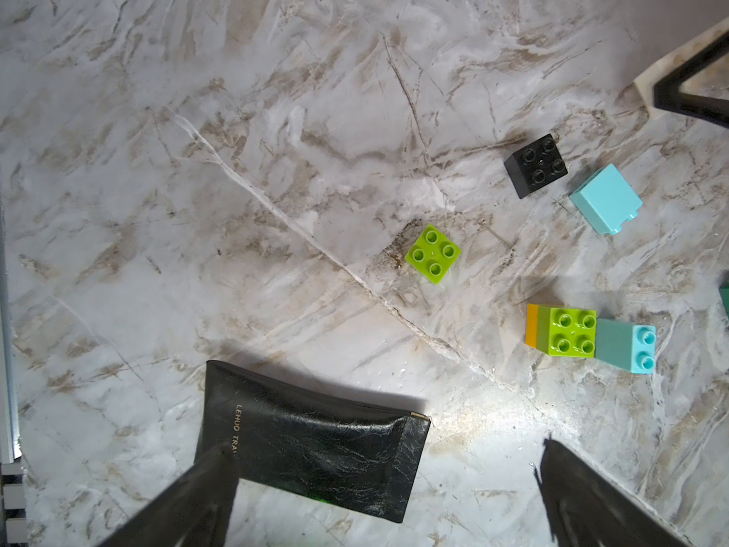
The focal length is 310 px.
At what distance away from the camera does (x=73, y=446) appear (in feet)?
0.894

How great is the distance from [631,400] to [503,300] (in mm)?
131

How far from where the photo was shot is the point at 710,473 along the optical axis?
0.739 feet

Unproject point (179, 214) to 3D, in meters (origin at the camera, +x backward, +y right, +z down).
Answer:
(-0.266, -0.150, -0.045)

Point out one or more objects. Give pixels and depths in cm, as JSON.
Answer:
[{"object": "black leather pouch", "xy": [314, 454], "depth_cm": 23.4}, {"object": "orange brick", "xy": [531, 327], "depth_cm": 22.9}]

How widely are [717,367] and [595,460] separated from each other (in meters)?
0.123

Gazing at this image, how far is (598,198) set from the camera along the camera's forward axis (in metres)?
0.222

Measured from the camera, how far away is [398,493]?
0.237 metres

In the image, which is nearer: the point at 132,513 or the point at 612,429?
the point at 612,429

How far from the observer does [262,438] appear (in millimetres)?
237

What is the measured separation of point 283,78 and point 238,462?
0.289 meters

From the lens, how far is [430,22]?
0.820ft

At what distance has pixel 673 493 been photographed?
0.228m

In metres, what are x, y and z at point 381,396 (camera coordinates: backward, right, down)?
(-0.250, 0.015, 0.096)

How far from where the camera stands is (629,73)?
0.236m

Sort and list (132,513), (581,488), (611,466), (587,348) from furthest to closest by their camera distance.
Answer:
(132,513) > (611,466) > (587,348) > (581,488)

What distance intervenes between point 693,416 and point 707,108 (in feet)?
0.721
